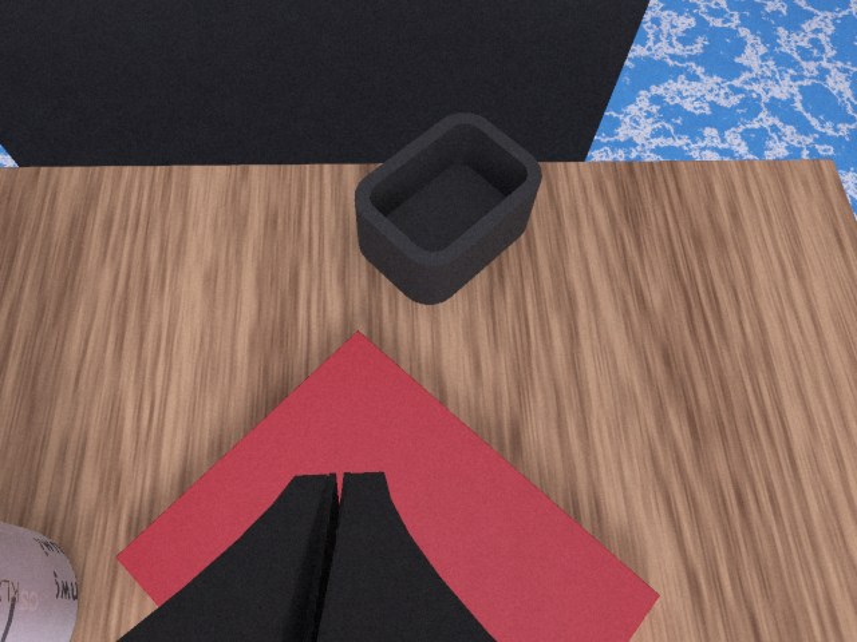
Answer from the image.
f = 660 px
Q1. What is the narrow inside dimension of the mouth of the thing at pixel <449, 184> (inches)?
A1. About 1.7 inches.

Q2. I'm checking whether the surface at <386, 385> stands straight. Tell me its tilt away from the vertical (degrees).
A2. About 90°.

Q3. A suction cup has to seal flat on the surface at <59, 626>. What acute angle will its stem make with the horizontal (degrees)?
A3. About 0°.

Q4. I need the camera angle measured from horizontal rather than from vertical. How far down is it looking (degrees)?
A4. About 65°.

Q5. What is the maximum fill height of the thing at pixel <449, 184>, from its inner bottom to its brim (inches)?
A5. About 1.2 inches.

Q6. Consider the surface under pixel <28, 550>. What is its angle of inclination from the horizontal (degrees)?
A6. About 90°.

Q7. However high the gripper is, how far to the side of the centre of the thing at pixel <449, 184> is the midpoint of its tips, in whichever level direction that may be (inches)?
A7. About 6.5 inches.

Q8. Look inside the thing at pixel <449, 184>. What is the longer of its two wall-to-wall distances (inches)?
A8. About 2.6 inches.

